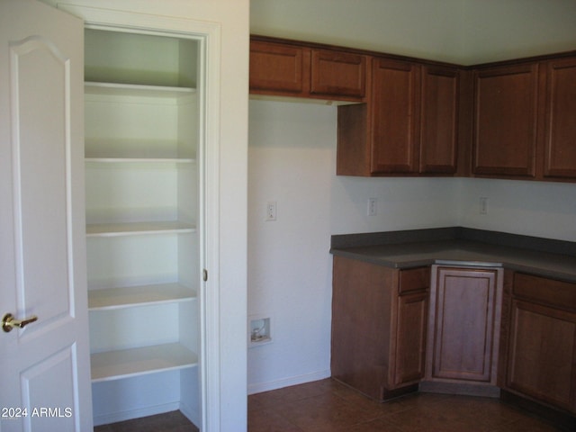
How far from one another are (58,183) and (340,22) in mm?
2088

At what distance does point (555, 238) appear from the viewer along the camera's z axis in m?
3.61

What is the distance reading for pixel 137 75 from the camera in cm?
300

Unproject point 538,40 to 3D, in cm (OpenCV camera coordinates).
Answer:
(155, -108, 367)

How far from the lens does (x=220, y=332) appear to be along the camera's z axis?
8.98 feet

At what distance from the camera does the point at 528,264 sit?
321 centimetres

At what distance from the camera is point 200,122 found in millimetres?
2643

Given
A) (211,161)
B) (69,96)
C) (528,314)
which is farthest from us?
(528,314)

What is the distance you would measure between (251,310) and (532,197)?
1.90 m

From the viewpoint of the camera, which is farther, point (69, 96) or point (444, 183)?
point (444, 183)

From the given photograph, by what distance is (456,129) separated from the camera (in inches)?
147

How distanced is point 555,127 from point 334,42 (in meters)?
1.35

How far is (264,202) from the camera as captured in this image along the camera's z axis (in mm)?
3424

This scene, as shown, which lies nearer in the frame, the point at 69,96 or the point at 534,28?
the point at 69,96

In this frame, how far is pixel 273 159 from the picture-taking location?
11.3ft

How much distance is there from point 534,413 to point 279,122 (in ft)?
7.07

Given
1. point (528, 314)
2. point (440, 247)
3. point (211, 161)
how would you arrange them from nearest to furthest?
point (211, 161)
point (528, 314)
point (440, 247)

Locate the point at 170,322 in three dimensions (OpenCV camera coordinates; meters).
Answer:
(-0.63, 0.57, 3.18)

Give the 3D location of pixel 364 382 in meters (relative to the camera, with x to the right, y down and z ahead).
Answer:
(0.46, 0.98, 3.51)

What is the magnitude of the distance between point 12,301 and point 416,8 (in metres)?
3.05

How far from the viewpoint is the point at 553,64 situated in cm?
328

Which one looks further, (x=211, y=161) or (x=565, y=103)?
(x=565, y=103)

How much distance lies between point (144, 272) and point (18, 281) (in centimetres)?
111
